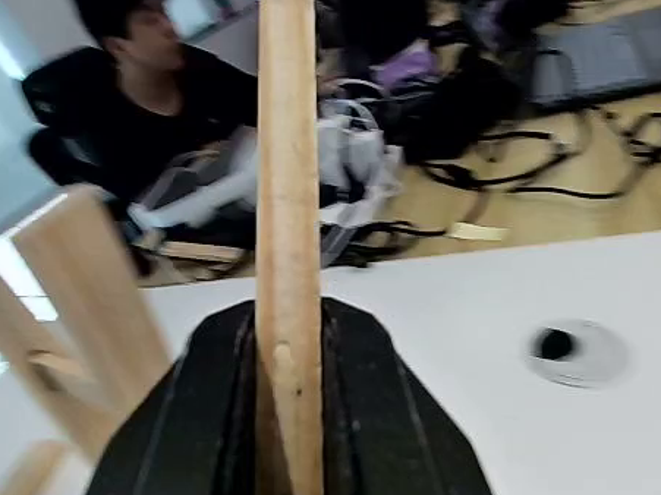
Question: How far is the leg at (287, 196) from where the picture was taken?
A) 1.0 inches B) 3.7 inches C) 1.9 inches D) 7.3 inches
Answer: B)

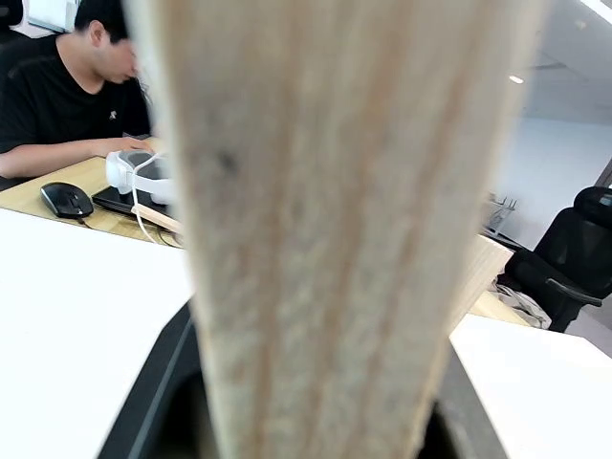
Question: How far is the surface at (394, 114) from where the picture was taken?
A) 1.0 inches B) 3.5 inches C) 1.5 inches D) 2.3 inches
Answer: C)

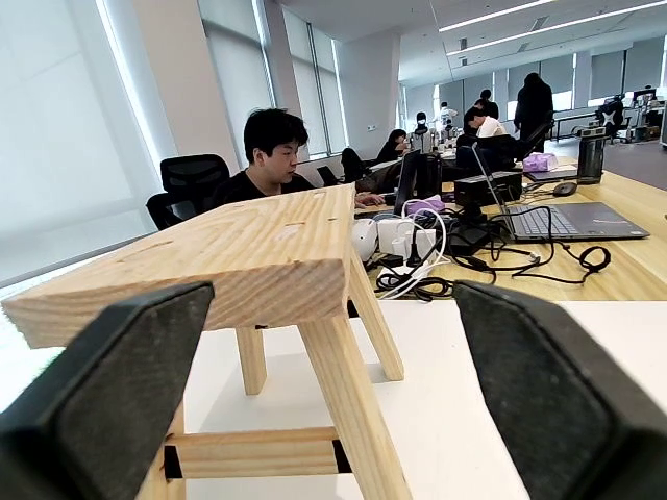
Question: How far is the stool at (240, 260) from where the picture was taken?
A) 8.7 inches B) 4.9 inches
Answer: B)

